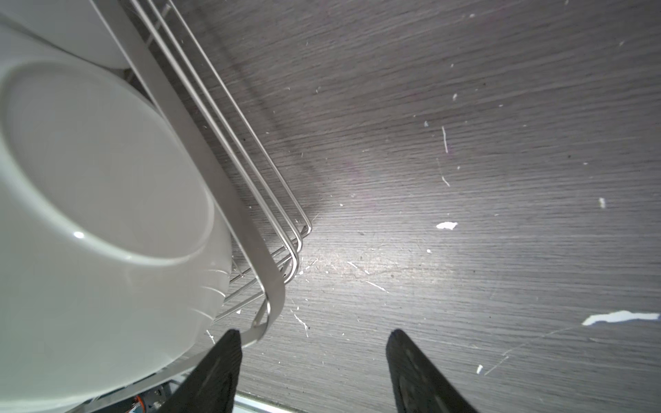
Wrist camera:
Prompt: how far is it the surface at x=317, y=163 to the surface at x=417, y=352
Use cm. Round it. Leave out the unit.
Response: 14

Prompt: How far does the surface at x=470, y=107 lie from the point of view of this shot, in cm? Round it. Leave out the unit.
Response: 15

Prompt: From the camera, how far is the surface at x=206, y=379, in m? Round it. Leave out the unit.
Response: 0.06

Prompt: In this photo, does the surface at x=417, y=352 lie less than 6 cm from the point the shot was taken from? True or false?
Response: false

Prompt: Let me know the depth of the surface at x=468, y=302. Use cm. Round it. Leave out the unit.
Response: 18

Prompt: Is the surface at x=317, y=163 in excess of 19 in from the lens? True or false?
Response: false

